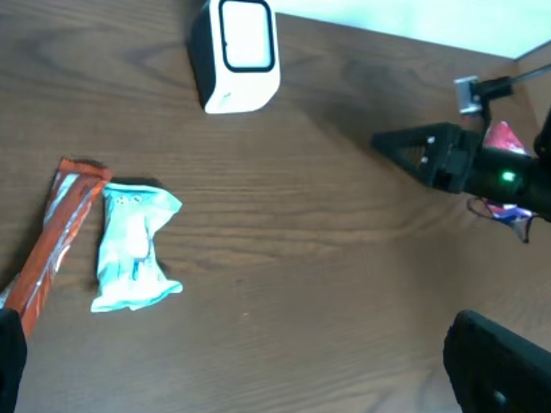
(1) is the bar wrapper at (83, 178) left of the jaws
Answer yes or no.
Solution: yes
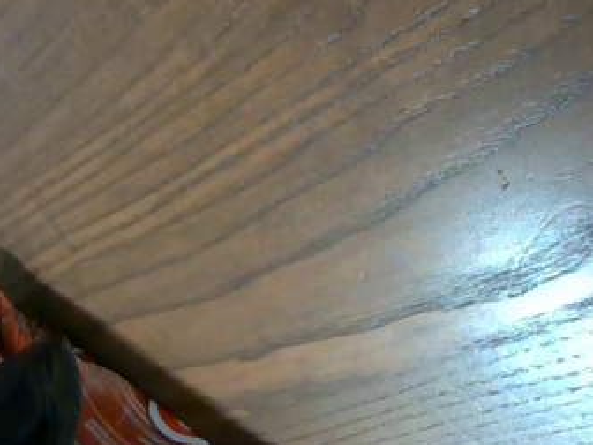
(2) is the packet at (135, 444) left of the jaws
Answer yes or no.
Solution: yes
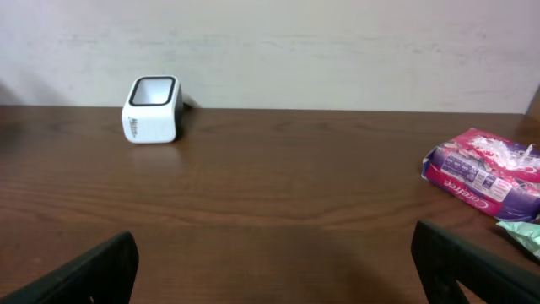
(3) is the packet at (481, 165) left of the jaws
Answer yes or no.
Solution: no
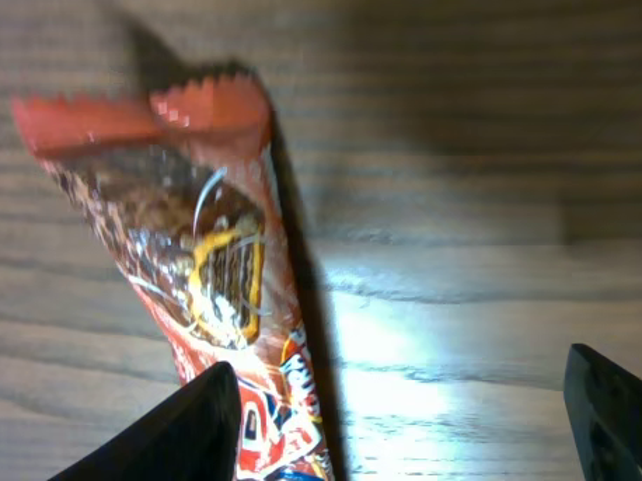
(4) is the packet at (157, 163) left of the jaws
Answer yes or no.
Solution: yes
